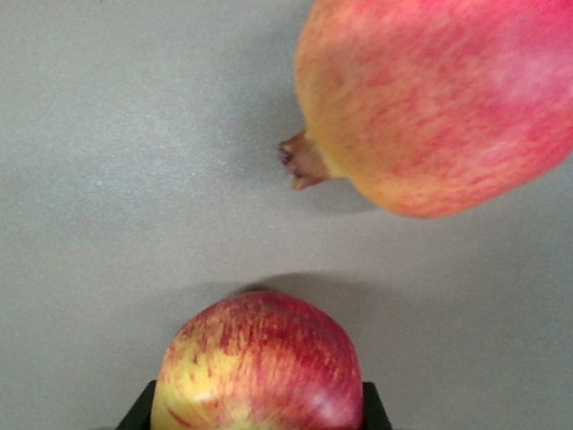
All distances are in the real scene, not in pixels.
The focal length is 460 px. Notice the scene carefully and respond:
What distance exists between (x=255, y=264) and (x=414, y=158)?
0.09 m

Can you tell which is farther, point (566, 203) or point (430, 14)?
point (566, 203)

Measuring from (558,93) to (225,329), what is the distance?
101 mm

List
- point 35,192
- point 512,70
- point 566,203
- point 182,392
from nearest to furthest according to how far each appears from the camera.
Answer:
point 512,70
point 182,392
point 566,203
point 35,192

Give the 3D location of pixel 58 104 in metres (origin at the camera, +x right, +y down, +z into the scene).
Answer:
(-0.087, -0.042, 0.177)

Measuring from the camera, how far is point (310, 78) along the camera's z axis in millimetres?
115

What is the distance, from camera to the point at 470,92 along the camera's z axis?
9.4 centimetres

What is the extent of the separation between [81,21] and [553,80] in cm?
15.6

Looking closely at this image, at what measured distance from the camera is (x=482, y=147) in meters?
0.10

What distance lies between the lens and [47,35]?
0.17 m

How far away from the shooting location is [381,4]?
3.86 inches

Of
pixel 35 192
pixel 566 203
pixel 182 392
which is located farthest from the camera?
pixel 35 192

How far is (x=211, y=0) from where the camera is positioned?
16.5 centimetres

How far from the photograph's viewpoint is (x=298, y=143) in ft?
0.43

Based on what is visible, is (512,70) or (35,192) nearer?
(512,70)

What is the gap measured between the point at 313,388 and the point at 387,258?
6.8 centimetres

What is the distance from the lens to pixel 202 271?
182 mm

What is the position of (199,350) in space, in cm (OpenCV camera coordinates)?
(-2.5, 3.8, 12.7)

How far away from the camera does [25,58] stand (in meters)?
0.17

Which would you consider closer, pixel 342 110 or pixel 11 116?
pixel 342 110

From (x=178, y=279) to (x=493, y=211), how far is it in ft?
0.41

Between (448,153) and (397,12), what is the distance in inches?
1.22

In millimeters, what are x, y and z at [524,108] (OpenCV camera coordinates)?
(49, -22, 94)
